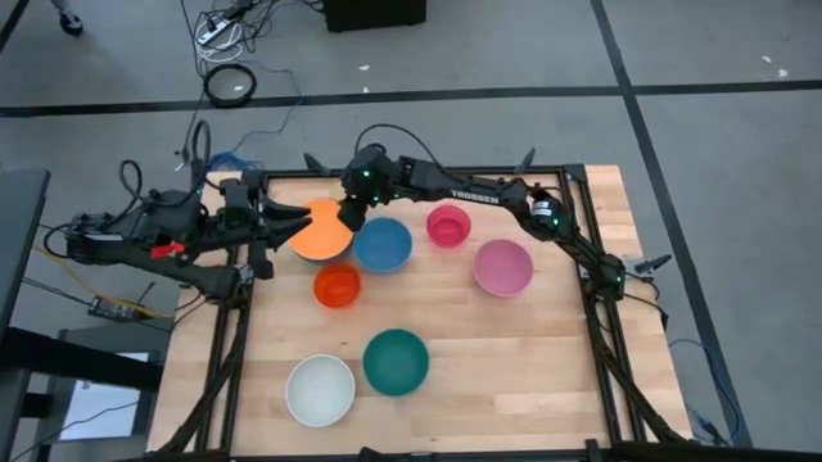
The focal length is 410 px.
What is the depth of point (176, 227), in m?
0.572
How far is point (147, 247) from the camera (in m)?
0.630
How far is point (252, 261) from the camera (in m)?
0.603
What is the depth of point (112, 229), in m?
0.667
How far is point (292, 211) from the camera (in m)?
0.689
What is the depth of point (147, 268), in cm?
83.7
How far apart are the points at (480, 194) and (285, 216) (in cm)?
35.5
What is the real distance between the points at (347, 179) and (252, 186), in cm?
21.6
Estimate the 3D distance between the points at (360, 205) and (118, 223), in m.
0.438
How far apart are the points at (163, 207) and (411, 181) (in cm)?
41.7
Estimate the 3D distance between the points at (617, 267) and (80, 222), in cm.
106.4
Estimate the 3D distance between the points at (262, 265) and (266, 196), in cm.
12.7
